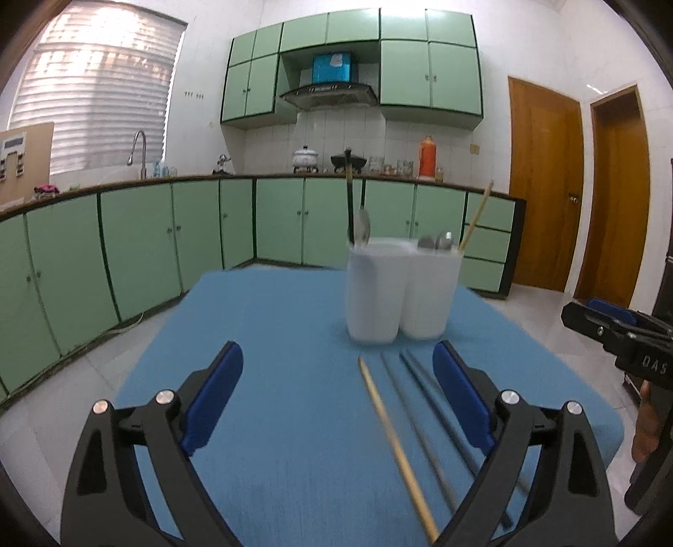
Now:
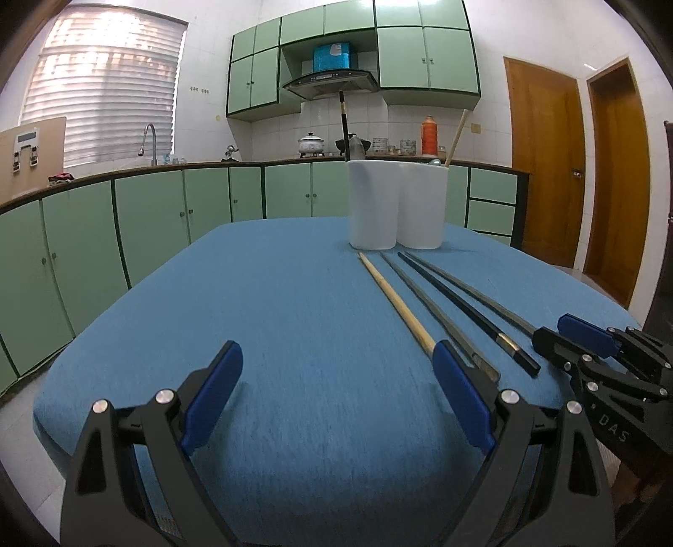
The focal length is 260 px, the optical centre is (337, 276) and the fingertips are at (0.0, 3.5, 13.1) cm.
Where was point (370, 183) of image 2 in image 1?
[374, 274]
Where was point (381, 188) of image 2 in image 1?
[386, 280]
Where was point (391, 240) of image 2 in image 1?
[393, 332]
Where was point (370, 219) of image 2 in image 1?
[371, 312]
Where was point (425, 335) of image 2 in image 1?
[421, 505]
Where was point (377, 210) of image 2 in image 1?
[380, 303]
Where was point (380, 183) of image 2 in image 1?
[385, 275]
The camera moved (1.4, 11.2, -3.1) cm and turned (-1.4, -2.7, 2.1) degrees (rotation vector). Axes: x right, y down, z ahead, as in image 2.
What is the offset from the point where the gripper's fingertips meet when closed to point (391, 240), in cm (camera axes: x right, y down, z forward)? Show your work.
Same point in image 1: (393, 332)
Lens distortion: small
Corrected for the turn = (393, 332) rotated by (1.4, 2.7, -2.1) degrees = (408, 324)
Disparity in y = 324 - 240 = 84 px
Pixels from centre = 324 - 276 = 48 px
Depth = (focal length * move down - pixels from centre * move ahead) / disparity = (260 * 11.2 - 48 * (-3.1)) / 84 = (2912 - (-148.8)) / 84 = 3060.8 / 84 = 36.4 cm
Right of the camera ≈ 7.7 cm
Down from the camera ≈ -5.1 cm
From the fingertips = (right, down, depth) - fingertips = (7.7, -5.1, 36.4) - (0.0, 3.5, 13.1) = (7.7, -8.6, 23.3) cm
Is that point where the fingertips would close? no
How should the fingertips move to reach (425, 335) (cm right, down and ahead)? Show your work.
Same point in image 1: (421, 505)
Lens distortion: too large to triangulate
Depth by eye ≈ 15.0 cm
Right of the camera ≈ 5.3 cm
Down from the camera ≈ 3.6 cm
From the fingertips = (right, down, depth) - fingertips = (5.3, 3.6, 15.0) - (0.0, 3.5, 13.1) = (5.3, 0.1, 1.9) cm
Is that point where the fingertips would close? no
